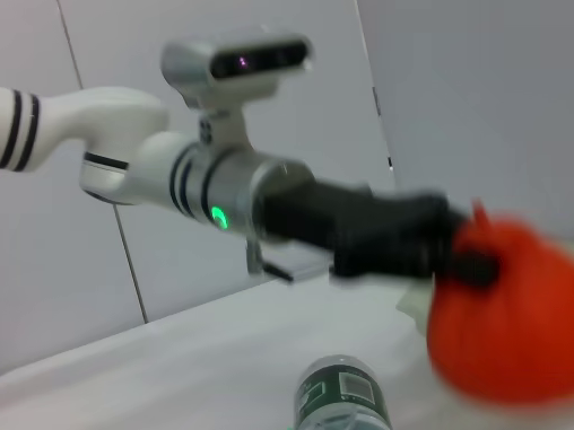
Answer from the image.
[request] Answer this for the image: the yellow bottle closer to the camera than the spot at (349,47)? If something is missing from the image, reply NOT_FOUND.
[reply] NOT_FOUND
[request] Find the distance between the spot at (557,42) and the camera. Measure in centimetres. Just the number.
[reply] 69.3
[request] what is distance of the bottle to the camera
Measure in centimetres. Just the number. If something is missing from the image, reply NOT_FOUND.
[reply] 38.2
